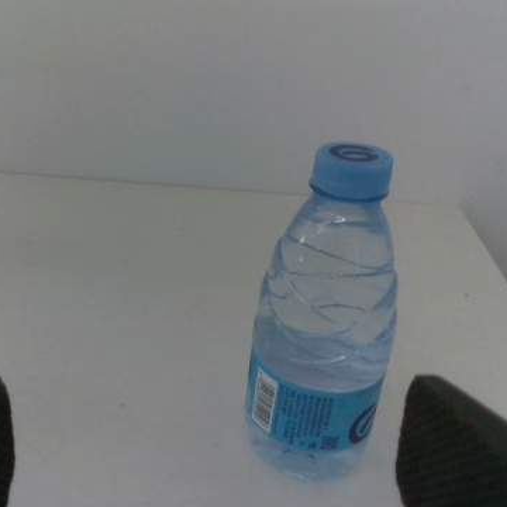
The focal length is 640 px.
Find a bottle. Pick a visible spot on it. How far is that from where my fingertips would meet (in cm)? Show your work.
Where the fingertips would meet: pixel (208, 422), depth: about 11.9 cm
Bottle: pixel (324, 318), depth: about 26.6 cm
Ahead = object depth - fingertip depth = 26.6 - 11.9 = 14.7 cm
Right of the fingertips: about 5.7 cm
Down from the fingertips: about -0.4 cm
Distance = sqrt(ahead^2 + right^2 + down^2) = sqrt(14.7^2 + 5.7^2 + (-0.4)^2) = 15.8 cm
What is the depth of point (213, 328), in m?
0.423
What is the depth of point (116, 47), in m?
0.574
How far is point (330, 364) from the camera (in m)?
0.272
